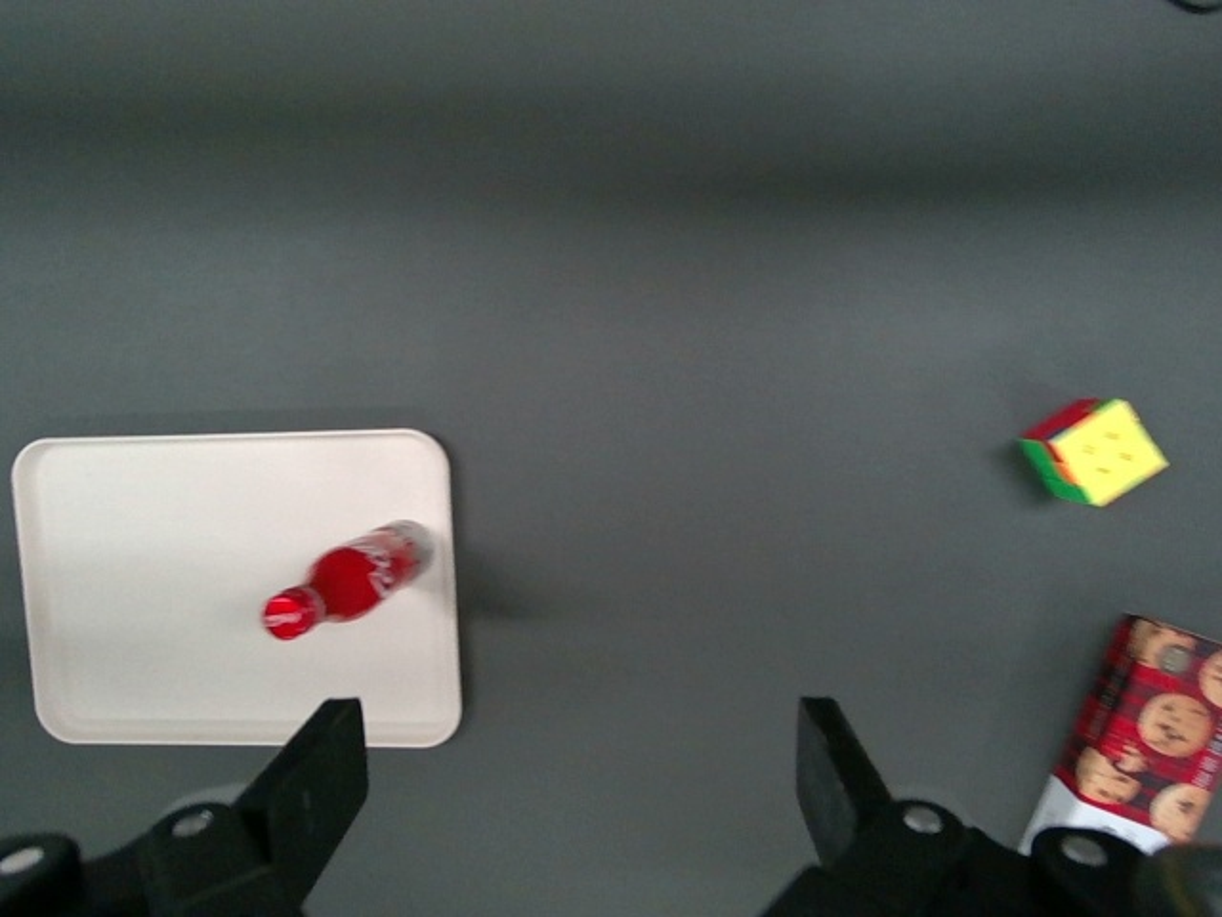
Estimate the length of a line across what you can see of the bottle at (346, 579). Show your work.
Real size ≈ 4.8 cm
Edge pixels: (327, 552), (368, 609)
Size in the image = √((368 - 327)² + (609 - 552)²) = 70 px
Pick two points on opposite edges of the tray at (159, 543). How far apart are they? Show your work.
Real size ≈ 26.7 cm
Edge pixels: (232, 436), (241, 743)
Size in the image = √((241 - 232)² + (743 - 436)²) = 307 px
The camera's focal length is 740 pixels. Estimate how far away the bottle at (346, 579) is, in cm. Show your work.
Depth = focal length × real size / size in the image = 740 × 4.8 / 70 = 50.7 cm
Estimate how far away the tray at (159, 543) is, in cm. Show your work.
Depth = focal length × real size / size in the image = 740 × 26.7 / 307 = 64.4 cm
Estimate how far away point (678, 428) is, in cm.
58.6
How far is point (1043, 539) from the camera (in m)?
0.575
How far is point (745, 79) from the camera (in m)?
0.559
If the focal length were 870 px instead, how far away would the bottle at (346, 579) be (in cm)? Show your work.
Depth = focal length × real size / size in the image = 870 × 4.8 / 70 = 59.7 cm
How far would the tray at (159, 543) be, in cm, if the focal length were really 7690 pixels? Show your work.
Depth = focal length × real size / size in the image = 7690 × 26.7 / 307 = 668.8 cm
